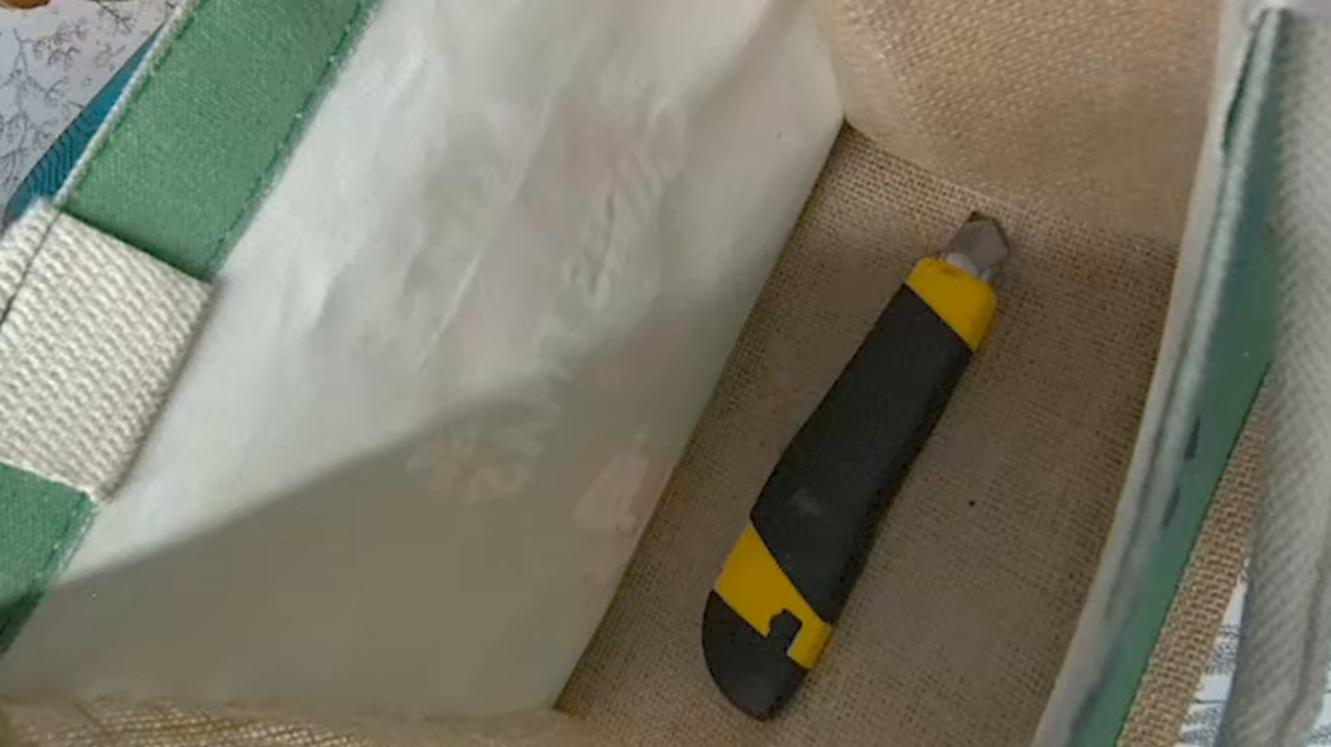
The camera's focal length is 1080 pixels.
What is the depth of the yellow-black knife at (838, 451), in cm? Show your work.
Physical size ≈ 3.6 cm
Edges: (797, 430), (902, 485)
Size in the image = √((902 - 797)² + (485 - 430)²) = 119 px
Distance from the camera = focal length · physical size / size in the image = 1080 · 3.6 / 119 = 32.7 cm
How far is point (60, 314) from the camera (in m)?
0.181
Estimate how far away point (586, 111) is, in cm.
27.2
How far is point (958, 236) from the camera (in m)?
0.361
